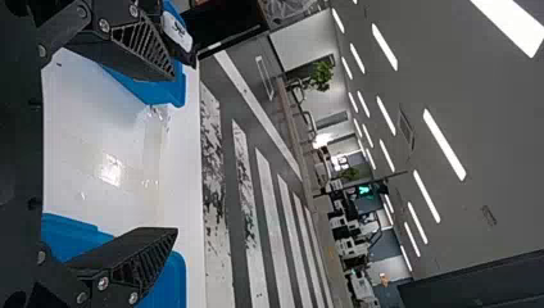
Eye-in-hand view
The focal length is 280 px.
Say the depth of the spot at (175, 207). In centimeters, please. I'd estimate 57.9 cm.
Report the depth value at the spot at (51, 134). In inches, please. The camera is 15.0 in from the spot at (51, 134).
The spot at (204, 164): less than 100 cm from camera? Nope.
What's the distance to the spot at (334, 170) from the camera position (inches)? 364.3 in or so.
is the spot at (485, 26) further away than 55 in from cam Yep.
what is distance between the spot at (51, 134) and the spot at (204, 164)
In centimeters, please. I'd say 207.1 cm.
